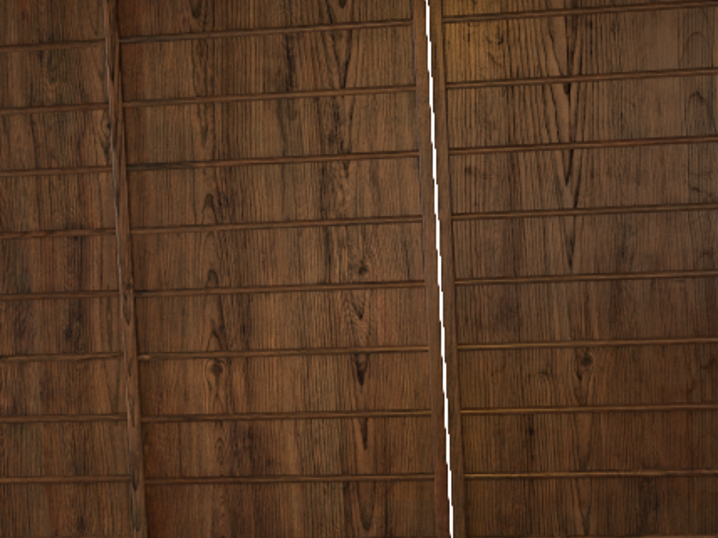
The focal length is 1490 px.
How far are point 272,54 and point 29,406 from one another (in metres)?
1.33

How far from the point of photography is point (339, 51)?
4371 millimetres

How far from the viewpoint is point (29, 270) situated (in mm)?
4555

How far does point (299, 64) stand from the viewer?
4385 mm

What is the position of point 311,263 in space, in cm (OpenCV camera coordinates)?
(-14, -2, 444)

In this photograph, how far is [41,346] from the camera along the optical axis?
15.0ft

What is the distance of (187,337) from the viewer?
14.7 ft

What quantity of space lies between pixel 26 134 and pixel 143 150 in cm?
38

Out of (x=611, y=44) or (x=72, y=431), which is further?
(x=72, y=431)

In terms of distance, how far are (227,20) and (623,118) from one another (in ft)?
3.90

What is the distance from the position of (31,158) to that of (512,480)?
5.74ft

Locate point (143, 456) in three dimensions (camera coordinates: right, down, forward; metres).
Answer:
(-0.66, 0.57, 4.53)

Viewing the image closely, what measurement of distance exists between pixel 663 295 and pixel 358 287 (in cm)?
88

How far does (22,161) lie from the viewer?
4.52 meters

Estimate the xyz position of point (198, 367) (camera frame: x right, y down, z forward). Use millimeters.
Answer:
(-487, 300, 4499)

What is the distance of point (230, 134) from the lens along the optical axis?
14.5ft

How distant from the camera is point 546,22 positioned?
14.2ft

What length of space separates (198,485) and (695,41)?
1963 mm

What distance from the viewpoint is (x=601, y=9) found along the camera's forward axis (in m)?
4.28
